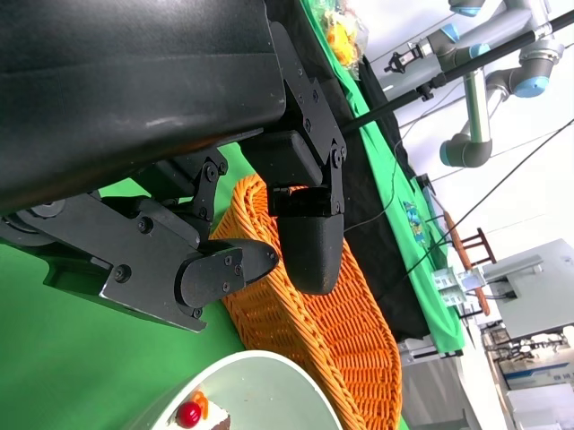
1. Depth to the spot at pixel (514, 48), please. Use centimetres.
~71.5 cm.
2. Looking at this photo, what's the depth of the spot at pixel (272, 316)? Use centimetres.
~30.6 cm.
3. closer to camera: the spot at pixel (345, 41) or the spot at pixel (528, 283)?
The spot at pixel (345, 41).
